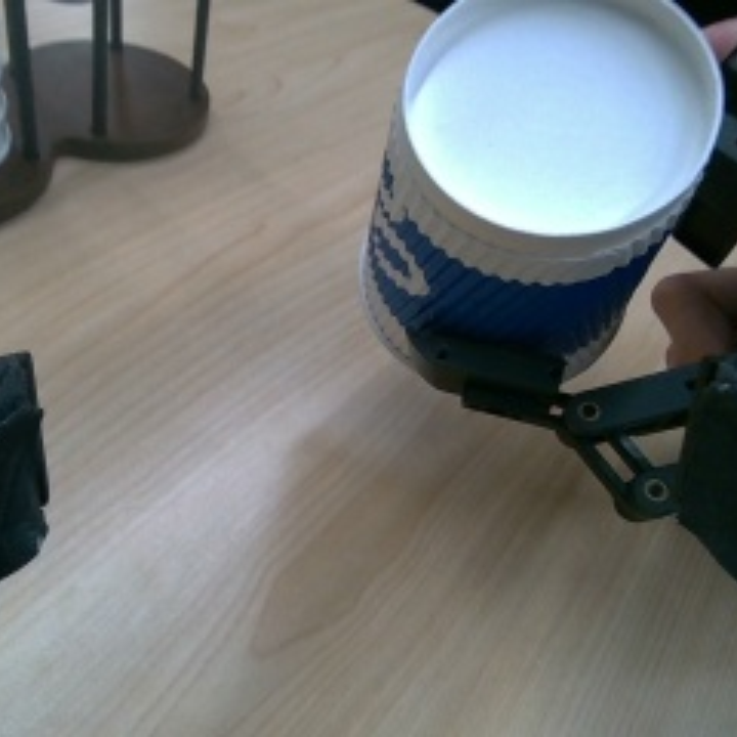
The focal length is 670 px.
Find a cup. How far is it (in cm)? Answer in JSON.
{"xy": [557, 121], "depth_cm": 14.5}
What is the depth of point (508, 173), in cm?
14.3
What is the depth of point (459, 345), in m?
0.173
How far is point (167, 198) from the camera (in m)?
0.315
